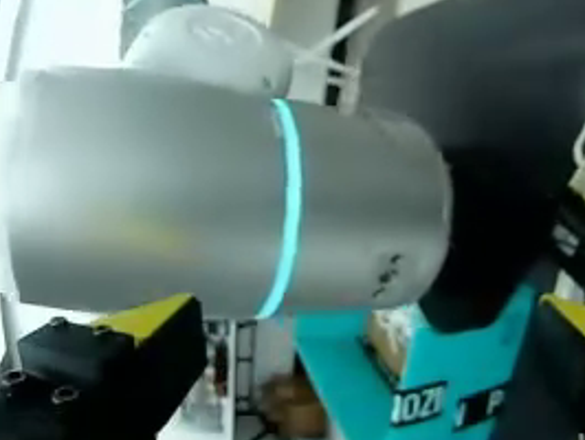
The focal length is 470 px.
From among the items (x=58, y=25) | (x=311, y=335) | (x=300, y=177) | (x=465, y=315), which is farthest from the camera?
(x=58, y=25)

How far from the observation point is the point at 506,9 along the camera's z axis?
1.743 feet

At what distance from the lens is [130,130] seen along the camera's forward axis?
145 mm

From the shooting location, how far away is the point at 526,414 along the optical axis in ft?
1.567

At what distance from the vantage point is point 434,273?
197mm

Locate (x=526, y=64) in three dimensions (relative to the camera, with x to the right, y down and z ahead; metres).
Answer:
(0.288, -0.186, 0.497)

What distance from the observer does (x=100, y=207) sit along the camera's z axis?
140 millimetres

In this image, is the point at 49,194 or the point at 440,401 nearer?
the point at 49,194

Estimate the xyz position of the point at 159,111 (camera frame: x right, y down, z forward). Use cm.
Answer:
(-4.6, -3.5, 15.2)

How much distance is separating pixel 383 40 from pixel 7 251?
93.2 centimetres

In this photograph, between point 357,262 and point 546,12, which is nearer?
point 357,262

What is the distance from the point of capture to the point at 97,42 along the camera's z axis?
2.831 m

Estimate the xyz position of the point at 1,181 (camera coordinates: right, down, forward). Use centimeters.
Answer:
(-9.6, -0.7, 13.1)

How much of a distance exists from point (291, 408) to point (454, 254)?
3.300 m

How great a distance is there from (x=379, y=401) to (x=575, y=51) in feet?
1.881

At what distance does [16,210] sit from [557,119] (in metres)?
0.510

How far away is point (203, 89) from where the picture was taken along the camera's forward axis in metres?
0.169

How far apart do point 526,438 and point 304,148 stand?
506 mm

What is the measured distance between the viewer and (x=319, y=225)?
0.167 meters

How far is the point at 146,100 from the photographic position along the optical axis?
0.153 meters

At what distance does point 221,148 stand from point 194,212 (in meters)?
0.023

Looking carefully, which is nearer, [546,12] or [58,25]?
[546,12]

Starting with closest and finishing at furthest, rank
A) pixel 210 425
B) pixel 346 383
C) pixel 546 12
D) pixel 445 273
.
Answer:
pixel 445 273 < pixel 546 12 < pixel 346 383 < pixel 210 425
